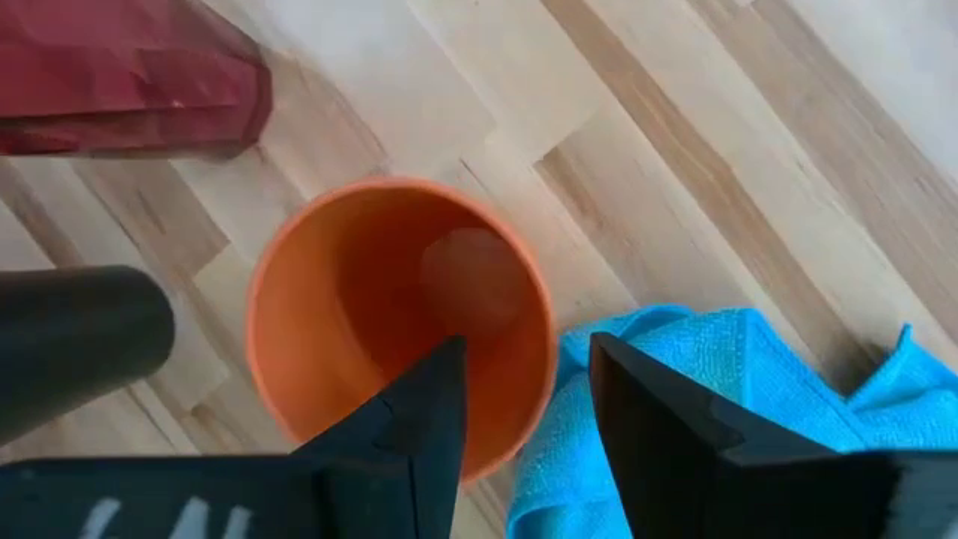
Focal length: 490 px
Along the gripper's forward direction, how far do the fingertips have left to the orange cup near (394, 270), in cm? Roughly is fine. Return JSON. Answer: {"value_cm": 9}
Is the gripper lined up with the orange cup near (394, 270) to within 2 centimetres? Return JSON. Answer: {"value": false}
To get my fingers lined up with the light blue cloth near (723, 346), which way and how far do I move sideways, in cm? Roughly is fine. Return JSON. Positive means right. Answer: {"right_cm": 8}
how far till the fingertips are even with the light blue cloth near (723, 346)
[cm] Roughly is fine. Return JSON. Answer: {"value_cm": 7}
